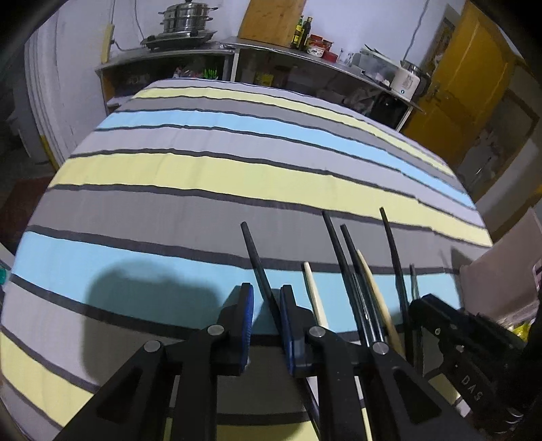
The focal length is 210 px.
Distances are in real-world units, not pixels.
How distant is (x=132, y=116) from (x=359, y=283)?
0.326 metres

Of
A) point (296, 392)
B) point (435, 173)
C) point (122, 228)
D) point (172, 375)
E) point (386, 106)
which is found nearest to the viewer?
point (172, 375)

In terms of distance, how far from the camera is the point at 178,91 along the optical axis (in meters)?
0.259

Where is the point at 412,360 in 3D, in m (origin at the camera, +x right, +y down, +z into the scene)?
(0.117, 0.100, 0.116)

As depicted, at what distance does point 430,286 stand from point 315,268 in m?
0.132

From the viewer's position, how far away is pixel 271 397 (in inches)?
3.70

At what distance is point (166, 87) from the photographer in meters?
0.268

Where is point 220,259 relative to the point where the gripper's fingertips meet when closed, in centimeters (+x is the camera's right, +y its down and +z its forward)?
(-3.1, -2.0, 0.2)

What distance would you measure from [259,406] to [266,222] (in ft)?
0.414

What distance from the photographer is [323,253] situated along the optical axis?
0.499 ft

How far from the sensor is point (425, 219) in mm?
211

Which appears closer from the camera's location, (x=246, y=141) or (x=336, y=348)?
(x=336, y=348)

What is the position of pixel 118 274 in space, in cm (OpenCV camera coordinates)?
(-9.8, 2.5, 10.9)

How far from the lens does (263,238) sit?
148 mm

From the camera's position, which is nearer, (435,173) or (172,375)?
(172,375)

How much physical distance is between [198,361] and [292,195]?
0.479ft

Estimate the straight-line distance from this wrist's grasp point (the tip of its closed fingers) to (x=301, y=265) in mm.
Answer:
31

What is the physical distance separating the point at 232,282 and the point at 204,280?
0.69 inches

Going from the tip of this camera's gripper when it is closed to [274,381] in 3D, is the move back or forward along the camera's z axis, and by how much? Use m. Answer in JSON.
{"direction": "back", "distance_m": 0.031}

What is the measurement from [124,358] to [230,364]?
0.076 metres

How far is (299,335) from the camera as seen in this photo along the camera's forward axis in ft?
0.253

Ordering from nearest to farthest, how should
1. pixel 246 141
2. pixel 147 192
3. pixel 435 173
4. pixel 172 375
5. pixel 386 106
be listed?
pixel 172 375
pixel 147 192
pixel 246 141
pixel 435 173
pixel 386 106

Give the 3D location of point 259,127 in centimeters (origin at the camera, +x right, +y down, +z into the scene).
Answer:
(-1.1, -13.3, 22.8)

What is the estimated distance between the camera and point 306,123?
0.856 ft

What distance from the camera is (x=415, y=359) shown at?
11.7cm

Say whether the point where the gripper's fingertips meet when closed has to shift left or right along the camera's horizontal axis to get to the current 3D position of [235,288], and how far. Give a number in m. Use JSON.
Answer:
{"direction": "left", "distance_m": 0.020}

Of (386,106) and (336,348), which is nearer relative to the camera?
(336,348)
